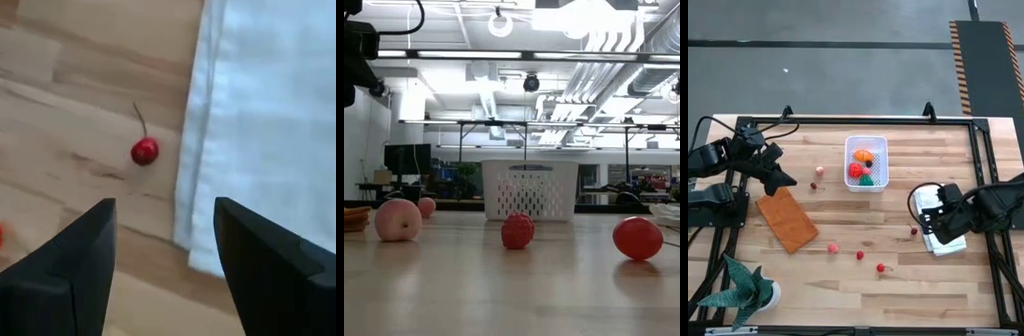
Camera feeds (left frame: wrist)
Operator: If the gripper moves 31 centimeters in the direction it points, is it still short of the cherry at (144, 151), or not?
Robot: No.
